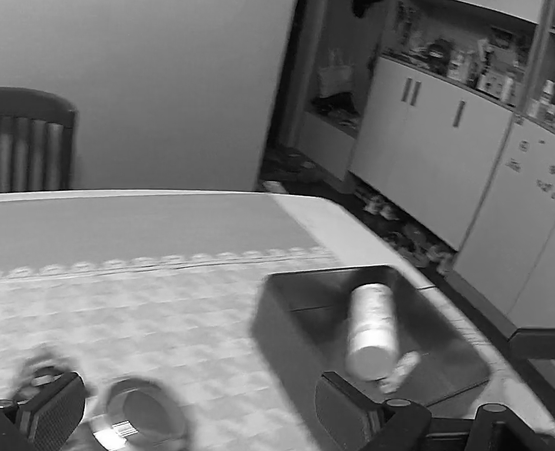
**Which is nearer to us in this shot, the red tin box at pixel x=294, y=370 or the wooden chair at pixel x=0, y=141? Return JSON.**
{"result": "red tin box"}

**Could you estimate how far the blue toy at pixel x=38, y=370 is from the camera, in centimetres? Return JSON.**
{"result_cm": 25.8}

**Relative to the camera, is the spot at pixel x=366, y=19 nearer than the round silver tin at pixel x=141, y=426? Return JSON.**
{"result": false}

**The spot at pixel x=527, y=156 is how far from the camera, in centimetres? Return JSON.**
{"result_cm": 180.2}

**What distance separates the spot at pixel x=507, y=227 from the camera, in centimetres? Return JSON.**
{"result_cm": 191.6}

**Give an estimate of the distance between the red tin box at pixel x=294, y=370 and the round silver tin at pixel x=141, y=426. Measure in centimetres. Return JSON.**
{"result_cm": 13.6}

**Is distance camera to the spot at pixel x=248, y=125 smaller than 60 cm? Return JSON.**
{"result": false}

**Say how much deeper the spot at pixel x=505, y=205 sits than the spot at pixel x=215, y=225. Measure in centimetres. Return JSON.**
{"result_cm": 133.3}

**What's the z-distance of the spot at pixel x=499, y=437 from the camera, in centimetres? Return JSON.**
{"result_cm": 8.1}

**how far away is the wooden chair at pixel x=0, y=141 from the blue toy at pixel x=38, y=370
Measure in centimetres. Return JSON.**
{"result_cm": 99.2}

